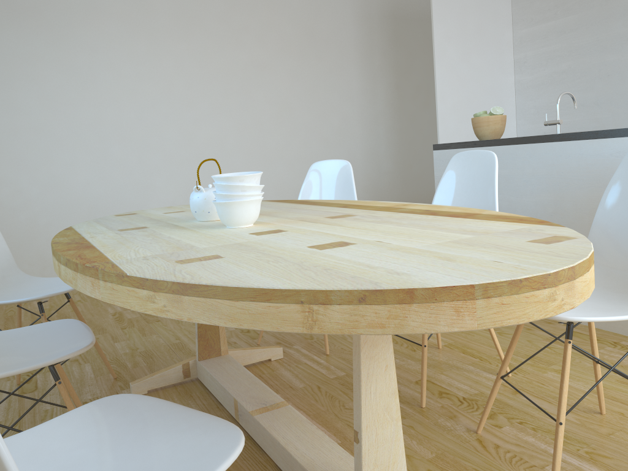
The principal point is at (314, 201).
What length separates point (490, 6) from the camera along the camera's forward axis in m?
4.92

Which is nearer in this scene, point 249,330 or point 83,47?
point 249,330

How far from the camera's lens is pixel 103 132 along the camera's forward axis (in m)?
4.65

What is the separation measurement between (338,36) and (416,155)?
163cm

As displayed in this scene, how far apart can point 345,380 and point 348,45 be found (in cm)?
431

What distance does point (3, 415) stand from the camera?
2.12m

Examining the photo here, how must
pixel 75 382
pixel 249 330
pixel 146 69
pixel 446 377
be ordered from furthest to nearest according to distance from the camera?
pixel 146 69 → pixel 249 330 → pixel 75 382 → pixel 446 377

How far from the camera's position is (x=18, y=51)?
4327mm

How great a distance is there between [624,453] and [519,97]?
4.03 metres

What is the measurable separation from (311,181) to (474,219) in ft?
5.53

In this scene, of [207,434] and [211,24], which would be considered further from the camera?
[211,24]

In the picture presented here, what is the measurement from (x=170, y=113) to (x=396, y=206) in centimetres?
351

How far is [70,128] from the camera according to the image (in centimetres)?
453

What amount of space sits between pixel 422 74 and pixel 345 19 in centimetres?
116

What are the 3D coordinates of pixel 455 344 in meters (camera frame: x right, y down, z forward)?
(0.66, 0.67, 2.54)

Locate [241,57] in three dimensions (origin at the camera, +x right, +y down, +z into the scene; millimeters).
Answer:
(-699, -1385, 5223)

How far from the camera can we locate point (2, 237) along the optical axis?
92.9 inches

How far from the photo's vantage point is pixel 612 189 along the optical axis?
5.55ft

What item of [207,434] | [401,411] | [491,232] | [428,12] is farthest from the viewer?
[428,12]

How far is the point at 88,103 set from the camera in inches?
181

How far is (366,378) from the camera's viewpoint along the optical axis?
46.9 inches

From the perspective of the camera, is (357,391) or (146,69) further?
(146,69)

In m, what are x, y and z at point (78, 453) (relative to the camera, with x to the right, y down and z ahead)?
(-0.39, 0.42, 0.90)
